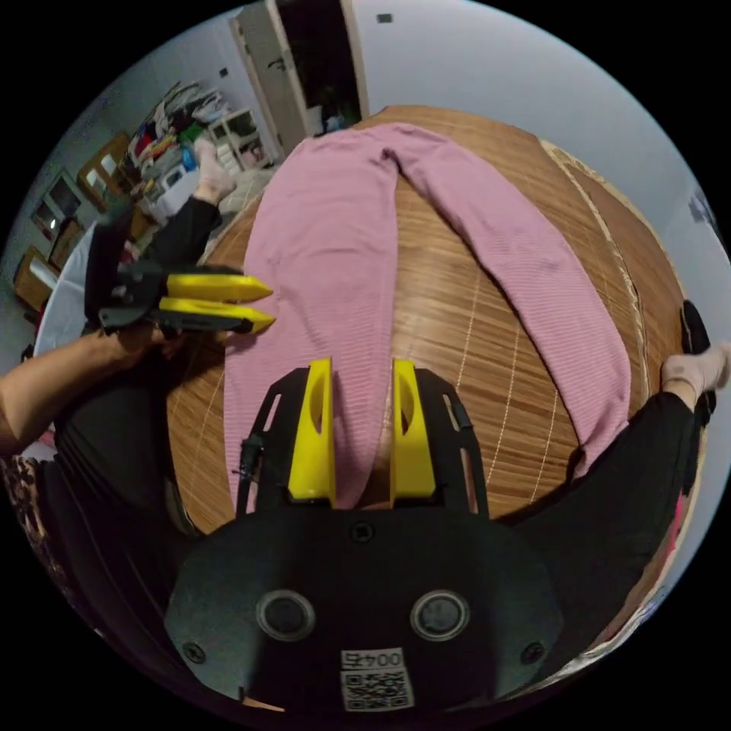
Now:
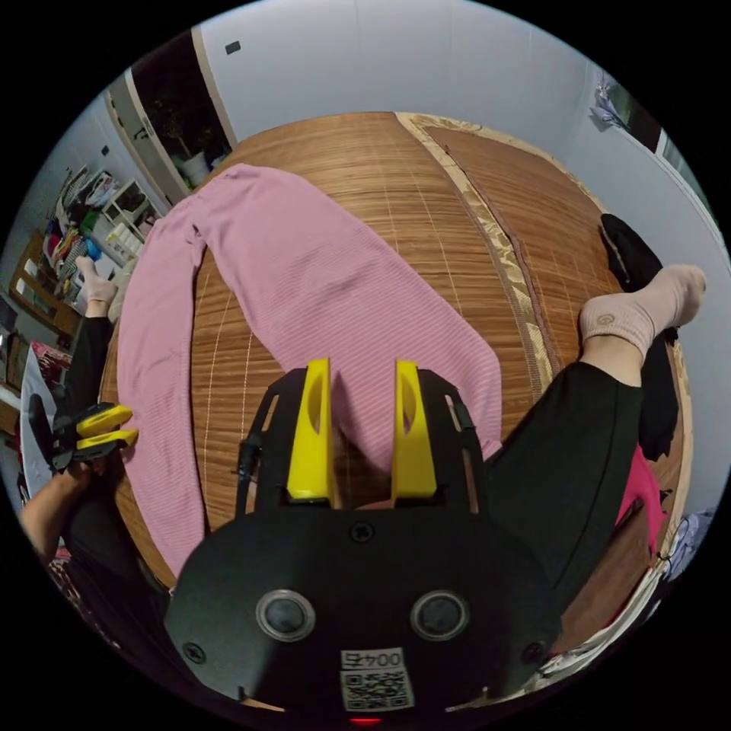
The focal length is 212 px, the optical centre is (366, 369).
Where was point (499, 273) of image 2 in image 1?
[632, 313]
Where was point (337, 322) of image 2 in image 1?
[551, 295]
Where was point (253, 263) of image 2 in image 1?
[468, 213]
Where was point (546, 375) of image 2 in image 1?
[646, 395]
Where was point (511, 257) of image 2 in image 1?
[636, 305]
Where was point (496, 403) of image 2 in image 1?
[628, 398]
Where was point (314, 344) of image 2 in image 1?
[536, 303]
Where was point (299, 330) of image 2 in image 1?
[524, 287]
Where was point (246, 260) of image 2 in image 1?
[458, 207]
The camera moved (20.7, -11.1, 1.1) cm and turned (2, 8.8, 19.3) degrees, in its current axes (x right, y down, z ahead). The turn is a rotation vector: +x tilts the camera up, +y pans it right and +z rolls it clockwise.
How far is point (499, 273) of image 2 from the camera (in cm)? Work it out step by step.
Match in image 1: (632, 313)
Lens distortion: too large to triangulate
Depth ~ 24.9 cm
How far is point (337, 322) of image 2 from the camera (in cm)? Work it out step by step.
Match in image 1: (551, 295)
Lens distortion: too large to triangulate
Depth ~ 24.3 cm
